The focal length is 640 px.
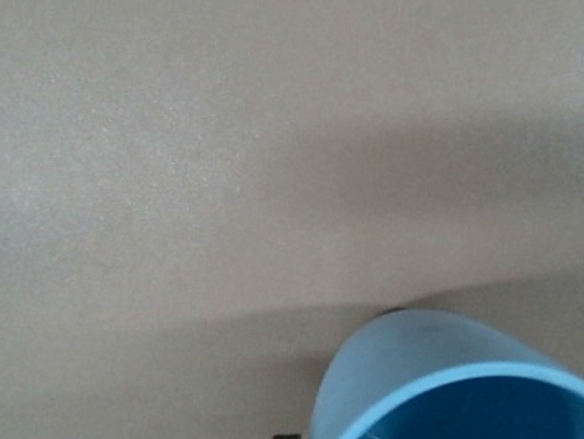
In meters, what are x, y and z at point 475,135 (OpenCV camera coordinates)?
(0.061, -0.028, 0.210)

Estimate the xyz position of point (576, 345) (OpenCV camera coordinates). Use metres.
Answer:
(0.099, 0.044, 0.213)

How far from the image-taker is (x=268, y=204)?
0.707ft

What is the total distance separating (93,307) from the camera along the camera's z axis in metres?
0.221

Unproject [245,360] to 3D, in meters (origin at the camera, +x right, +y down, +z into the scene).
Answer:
(-0.015, 0.048, 0.220)

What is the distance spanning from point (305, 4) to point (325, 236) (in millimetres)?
75

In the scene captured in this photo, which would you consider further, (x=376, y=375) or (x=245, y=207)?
(x=245, y=207)

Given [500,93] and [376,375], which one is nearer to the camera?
[376,375]

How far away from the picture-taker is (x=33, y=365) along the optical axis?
22.4cm

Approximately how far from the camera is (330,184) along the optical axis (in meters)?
0.214

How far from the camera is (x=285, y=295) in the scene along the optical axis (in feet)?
0.714

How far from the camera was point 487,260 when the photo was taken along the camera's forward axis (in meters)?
0.213

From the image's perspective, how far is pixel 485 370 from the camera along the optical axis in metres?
0.121

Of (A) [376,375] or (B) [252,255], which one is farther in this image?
(B) [252,255]

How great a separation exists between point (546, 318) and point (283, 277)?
92 millimetres

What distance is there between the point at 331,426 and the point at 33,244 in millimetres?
133

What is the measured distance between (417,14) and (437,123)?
0.116 feet

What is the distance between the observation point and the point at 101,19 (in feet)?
0.701

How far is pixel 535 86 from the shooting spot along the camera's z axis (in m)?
0.208

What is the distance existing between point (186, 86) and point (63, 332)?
9.2cm

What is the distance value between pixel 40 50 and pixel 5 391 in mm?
114
